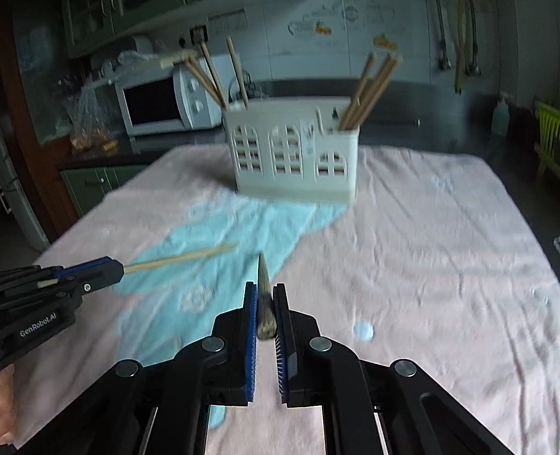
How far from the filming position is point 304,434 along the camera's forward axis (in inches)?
6.29

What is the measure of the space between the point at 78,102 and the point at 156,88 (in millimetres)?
533

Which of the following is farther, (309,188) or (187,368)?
(309,188)

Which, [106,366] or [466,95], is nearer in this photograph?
[106,366]

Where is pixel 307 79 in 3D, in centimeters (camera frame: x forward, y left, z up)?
(101.1, -12.1, 59.9)

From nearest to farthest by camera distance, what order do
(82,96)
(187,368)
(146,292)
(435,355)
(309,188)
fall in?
(187,368), (435,355), (146,292), (309,188), (82,96)

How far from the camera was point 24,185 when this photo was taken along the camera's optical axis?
3.063 ft

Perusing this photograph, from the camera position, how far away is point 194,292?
11.32 inches

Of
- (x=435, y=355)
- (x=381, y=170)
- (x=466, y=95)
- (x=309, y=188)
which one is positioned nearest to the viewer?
(x=435, y=355)

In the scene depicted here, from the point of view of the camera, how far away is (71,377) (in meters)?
0.188

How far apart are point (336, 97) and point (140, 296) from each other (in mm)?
1030

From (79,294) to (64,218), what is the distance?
4.334 ft

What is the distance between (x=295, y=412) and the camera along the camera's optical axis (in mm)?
175

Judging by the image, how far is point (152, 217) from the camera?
0.420 m

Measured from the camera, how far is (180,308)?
269 mm

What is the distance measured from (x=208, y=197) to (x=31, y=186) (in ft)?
3.726

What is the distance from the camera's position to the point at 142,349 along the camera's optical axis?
227mm

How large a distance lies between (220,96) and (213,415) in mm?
381

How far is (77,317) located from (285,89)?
3.573 ft

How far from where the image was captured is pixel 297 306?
263mm

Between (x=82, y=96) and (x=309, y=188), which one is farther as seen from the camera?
(x=82, y=96)

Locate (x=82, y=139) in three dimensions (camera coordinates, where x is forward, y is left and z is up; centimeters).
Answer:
(97.1, 88.3, 39.4)

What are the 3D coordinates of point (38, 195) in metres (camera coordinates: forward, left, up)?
(0.920, 1.122, 0.143)
